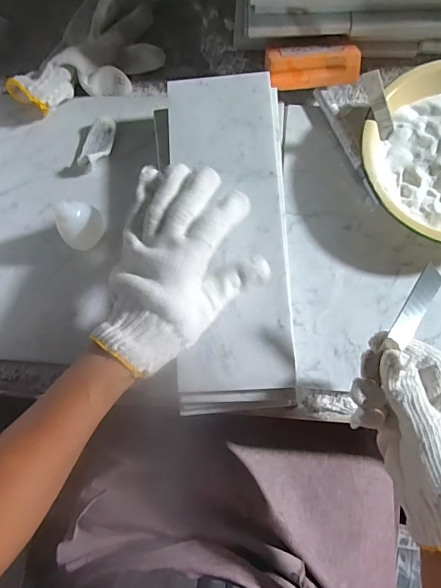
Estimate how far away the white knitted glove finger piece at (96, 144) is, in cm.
45.5
